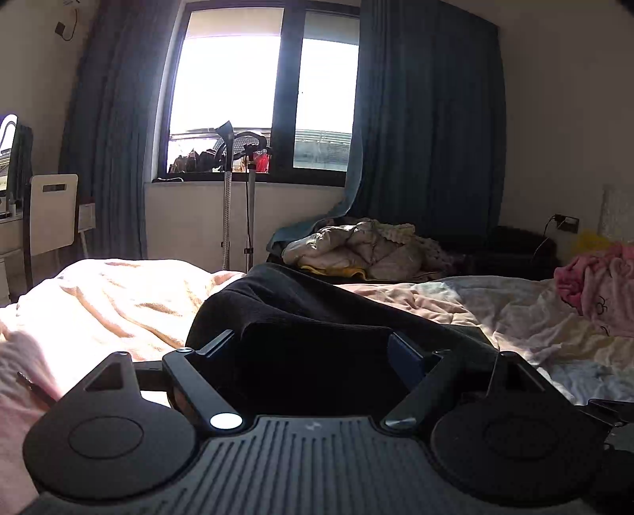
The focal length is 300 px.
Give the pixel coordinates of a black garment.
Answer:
[317,313]

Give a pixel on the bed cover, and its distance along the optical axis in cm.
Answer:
[119,296], 42.5 cm

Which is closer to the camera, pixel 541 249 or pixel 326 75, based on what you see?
pixel 541 249

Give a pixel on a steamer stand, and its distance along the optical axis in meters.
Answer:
(228, 197), 1.347 meters

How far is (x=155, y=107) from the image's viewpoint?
1508 millimetres

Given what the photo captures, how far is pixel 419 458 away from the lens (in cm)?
4.8

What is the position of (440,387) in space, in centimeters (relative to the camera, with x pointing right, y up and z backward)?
(3.7, -3.5, -7.5)

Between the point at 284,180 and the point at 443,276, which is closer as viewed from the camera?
the point at 443,276

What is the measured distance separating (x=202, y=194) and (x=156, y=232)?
0.388 m

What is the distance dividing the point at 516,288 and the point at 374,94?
1401 mm

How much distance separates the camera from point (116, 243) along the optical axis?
5.154ft

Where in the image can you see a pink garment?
(594,288)

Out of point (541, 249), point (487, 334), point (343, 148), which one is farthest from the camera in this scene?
point (343, 148)

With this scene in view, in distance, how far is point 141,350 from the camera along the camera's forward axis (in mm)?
325

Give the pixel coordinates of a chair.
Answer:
(52, 213)

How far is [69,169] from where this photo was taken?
4.603 feet

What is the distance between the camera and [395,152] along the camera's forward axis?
65.30 inches

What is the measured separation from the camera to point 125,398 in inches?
2.38

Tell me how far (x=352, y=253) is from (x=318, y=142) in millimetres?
918

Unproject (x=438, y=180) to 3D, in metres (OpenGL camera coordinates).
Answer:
(0.805, 0.547, -1.745)

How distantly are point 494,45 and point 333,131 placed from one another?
156.4 cm

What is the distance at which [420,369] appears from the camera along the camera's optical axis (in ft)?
0.329
